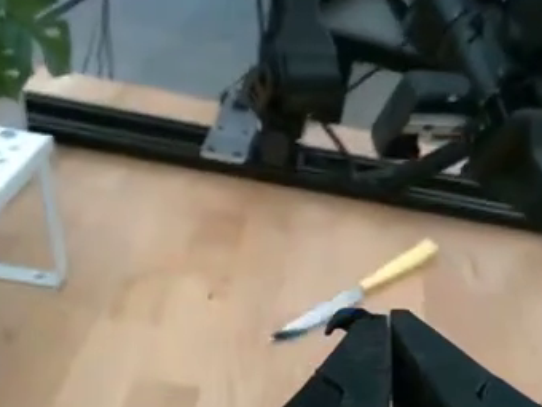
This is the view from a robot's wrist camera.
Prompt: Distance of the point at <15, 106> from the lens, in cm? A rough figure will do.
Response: 54 cm

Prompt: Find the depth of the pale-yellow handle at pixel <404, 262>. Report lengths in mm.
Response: 517 mm

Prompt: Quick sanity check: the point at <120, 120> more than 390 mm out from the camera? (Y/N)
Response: Y

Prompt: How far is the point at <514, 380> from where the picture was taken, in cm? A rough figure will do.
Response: 42 cm

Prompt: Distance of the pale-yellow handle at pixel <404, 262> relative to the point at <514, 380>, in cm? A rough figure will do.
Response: 16 cm

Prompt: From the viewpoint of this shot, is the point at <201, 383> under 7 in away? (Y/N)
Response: N

